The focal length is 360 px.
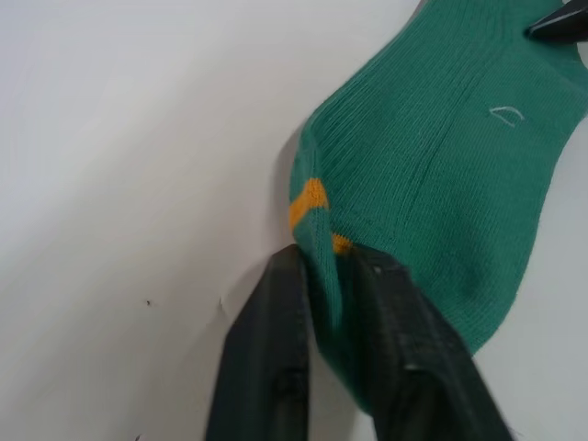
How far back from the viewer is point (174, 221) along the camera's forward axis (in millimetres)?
100

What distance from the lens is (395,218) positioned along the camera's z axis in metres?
0.104

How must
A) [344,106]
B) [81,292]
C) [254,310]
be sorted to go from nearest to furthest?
[254,310]
[81,292]
[344,106]

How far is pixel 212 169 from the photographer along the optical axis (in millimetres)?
108

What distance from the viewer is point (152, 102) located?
0.371 feet

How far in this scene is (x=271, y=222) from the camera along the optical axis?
0.104 metres

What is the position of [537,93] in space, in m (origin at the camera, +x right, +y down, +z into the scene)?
(0.101, -0.052, 0.148)

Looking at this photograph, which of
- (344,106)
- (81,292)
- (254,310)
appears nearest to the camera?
(254,310)

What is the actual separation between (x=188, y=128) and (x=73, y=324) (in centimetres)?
6.3

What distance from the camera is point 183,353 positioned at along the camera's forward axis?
3.47 inches

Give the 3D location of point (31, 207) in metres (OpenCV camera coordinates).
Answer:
(-0.068, -0.003, 0.094)

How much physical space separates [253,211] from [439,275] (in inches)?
2.17

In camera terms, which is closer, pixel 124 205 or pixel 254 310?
pixel 254 310

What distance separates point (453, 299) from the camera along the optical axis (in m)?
0.094

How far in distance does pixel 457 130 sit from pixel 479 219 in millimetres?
35

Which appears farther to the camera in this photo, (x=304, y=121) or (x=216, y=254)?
(x=304, y=121)

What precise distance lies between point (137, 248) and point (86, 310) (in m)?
0.019

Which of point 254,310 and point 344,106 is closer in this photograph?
point 254,310

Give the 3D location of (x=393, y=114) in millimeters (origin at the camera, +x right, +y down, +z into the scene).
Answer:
(34, -35, 121)

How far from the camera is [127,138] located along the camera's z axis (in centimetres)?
10.7

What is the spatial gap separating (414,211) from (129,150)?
0.282 ft

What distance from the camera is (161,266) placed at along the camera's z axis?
9.5 centimetres
